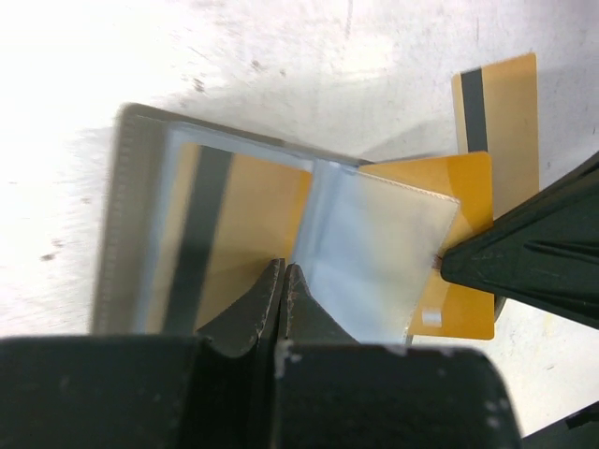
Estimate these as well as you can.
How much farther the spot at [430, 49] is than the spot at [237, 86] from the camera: 23 millimeters.
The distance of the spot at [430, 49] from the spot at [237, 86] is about 91 millimeters.
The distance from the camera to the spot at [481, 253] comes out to 148 millimeters.
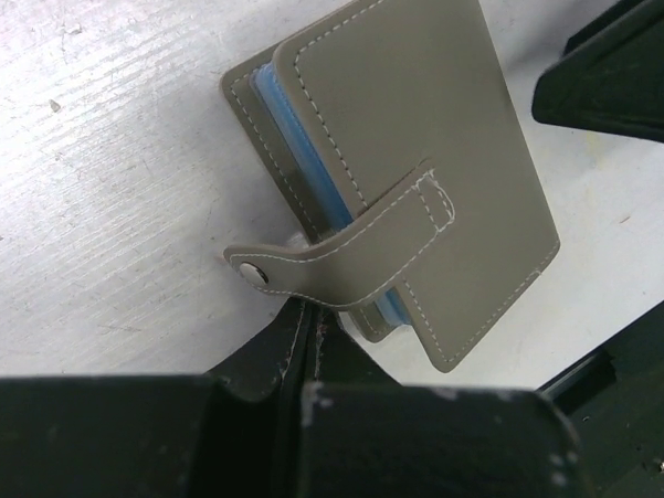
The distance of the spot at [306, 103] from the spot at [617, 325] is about 194 millimeters.
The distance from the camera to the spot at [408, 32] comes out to 108 millimeters.
